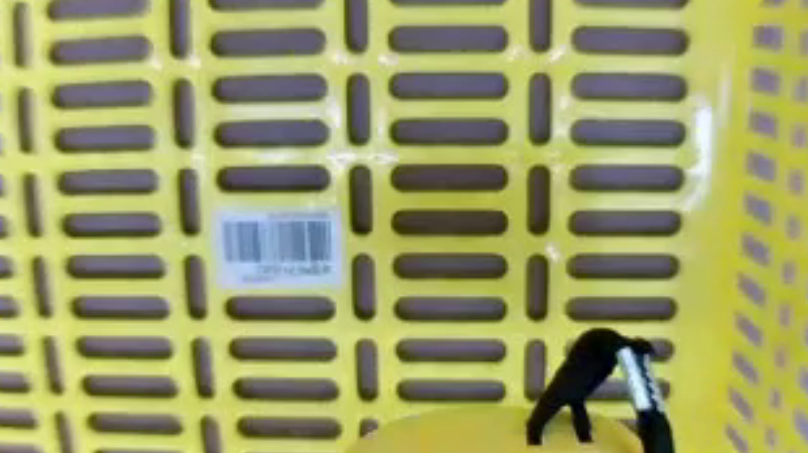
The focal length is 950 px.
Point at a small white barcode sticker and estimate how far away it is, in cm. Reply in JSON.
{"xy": [267, 251], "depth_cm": 28.7}
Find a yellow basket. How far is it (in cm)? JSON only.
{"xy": [788, 3], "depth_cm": 22.8}
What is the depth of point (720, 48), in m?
0.266
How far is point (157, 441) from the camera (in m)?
0.308
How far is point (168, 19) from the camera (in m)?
0.268
